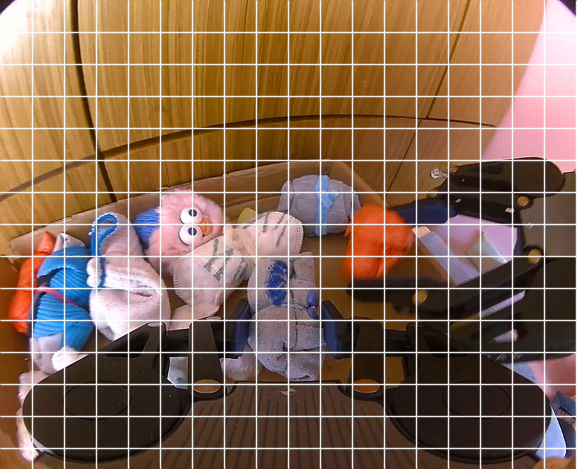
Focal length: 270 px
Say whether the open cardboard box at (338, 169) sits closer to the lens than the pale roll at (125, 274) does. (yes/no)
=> No
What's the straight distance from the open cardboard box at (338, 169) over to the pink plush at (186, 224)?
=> Approximately 5.3in
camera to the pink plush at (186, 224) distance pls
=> Approximately 6.0in
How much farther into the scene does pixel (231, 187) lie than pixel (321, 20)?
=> Approximately 2.8in
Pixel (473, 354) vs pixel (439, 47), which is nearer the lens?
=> Pixel (473, 354)
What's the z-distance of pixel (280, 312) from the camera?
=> Approximately 4.6in
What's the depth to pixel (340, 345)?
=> Approximately 3.7in
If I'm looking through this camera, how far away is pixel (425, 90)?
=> Approximately 8.1in
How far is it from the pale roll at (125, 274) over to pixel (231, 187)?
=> Approximately 4.1in
